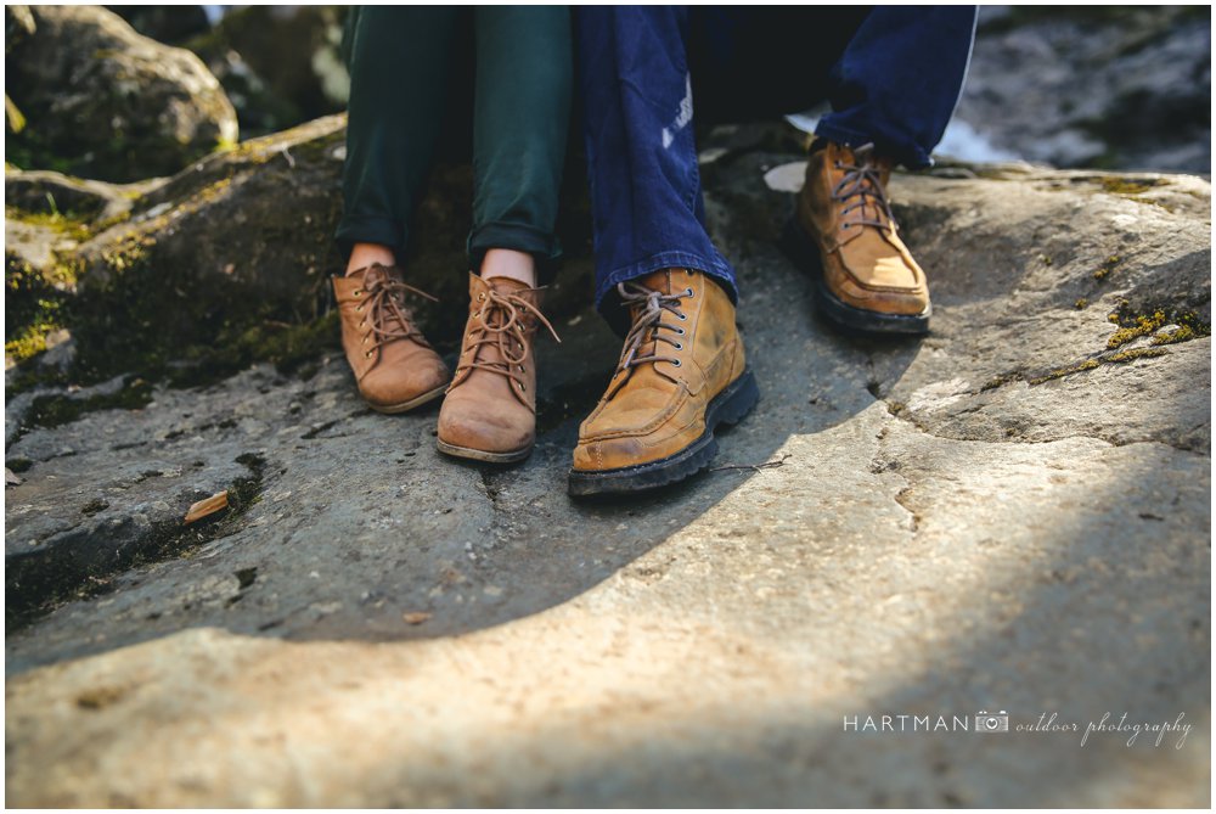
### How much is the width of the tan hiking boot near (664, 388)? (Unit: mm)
118 mm.

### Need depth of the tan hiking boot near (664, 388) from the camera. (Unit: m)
0.812 m.

